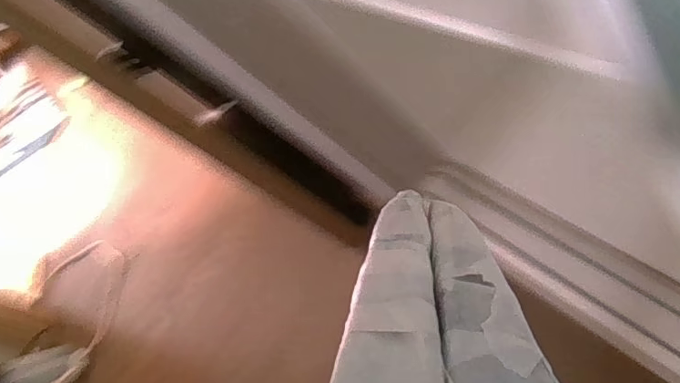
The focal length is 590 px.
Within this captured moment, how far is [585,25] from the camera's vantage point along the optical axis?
1.180ft

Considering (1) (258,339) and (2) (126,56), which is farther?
(1) (258,339)

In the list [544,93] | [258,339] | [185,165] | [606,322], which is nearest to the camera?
[606,322]

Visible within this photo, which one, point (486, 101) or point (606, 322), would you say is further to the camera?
point (486, 101)

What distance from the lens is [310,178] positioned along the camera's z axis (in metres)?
1.079

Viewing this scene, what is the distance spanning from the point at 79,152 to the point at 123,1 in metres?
1.878

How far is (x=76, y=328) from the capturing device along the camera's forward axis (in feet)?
5.802

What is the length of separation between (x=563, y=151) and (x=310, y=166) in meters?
0.433

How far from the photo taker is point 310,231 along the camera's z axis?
1254mm

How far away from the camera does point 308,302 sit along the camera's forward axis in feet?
3.803

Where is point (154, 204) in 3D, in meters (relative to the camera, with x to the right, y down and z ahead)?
(-0.558, 0.043, 1.798)

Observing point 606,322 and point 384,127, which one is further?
point 384,127

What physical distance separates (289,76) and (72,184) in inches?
71.45

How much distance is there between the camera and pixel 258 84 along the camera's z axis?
817mm

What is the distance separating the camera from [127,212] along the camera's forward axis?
6.232 feet

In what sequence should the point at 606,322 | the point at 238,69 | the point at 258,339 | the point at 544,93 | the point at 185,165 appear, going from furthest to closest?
1. the point at 185,165
2. the point at 258,339
3. the point at 544,93
4. the point at 238,69
5. the point at 606,322

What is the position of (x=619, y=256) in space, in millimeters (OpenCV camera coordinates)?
(362, 84, 734)

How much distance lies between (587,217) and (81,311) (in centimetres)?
154.7

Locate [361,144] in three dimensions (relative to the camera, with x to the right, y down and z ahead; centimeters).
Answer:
(3.4, -7.0, 90.6)

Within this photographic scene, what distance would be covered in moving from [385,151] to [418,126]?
6.5 centimetres

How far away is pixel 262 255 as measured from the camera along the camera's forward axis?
1.325 m

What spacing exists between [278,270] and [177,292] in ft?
1.216

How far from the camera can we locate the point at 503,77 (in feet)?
3.138
